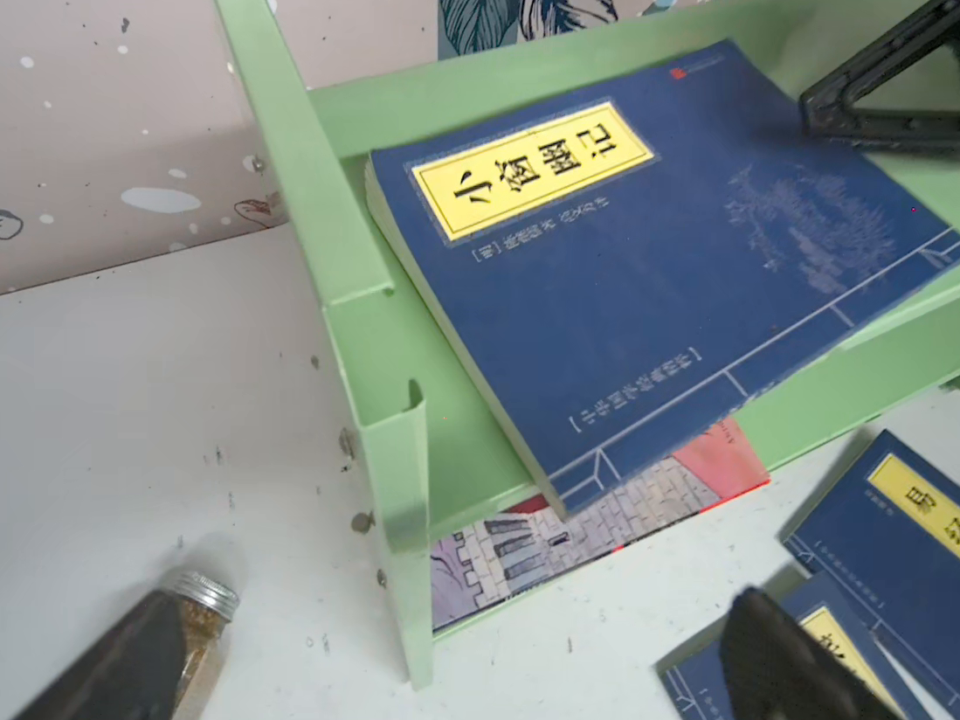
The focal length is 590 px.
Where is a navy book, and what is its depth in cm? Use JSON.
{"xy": [643, 250], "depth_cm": 20.3}
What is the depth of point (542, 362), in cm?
17.7
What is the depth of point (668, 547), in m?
0.42
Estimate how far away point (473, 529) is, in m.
0.30
